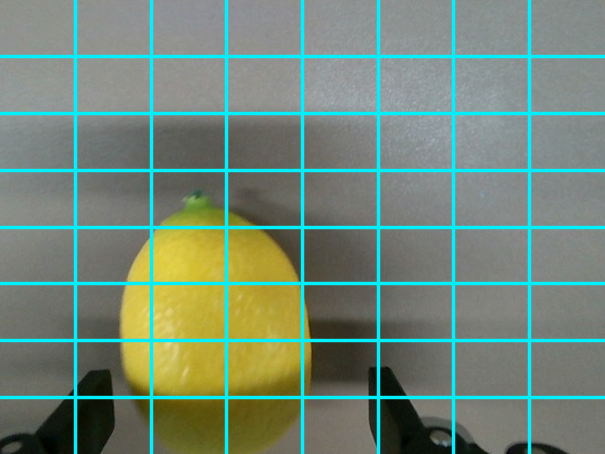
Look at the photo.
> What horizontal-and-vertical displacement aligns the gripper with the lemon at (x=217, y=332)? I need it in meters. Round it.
left by 0.01 / up by 0.03
